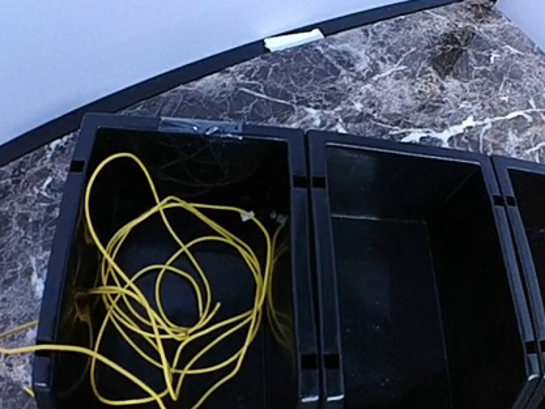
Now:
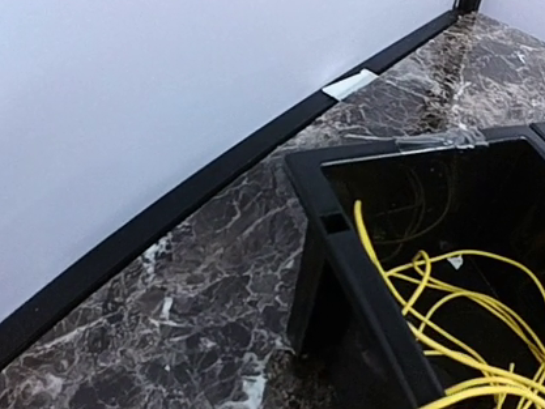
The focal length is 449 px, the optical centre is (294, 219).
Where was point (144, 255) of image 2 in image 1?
[49, 145]
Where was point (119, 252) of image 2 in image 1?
[39, 139]
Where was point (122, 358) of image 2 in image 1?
[9, 207]
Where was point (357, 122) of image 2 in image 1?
[259, 78]
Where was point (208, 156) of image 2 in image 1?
[135, 78]
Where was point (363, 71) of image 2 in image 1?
[315, 30]
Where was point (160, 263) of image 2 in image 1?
[56, 152]
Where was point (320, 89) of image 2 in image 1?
[263, 39]
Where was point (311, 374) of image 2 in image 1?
hidden
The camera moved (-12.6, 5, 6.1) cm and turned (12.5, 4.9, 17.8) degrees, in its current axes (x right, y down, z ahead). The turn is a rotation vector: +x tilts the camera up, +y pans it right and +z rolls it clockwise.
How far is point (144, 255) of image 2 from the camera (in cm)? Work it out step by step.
Match in image 1: (49, 145)
Lens distortion: too large to triangulate
Depth by eye ~ 20.9 cm
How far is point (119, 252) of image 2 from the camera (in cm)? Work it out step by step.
Match in image 1: (39, 139)
Lens distortion: too large to triangulate
Depth by eye ~ 22.9 cm
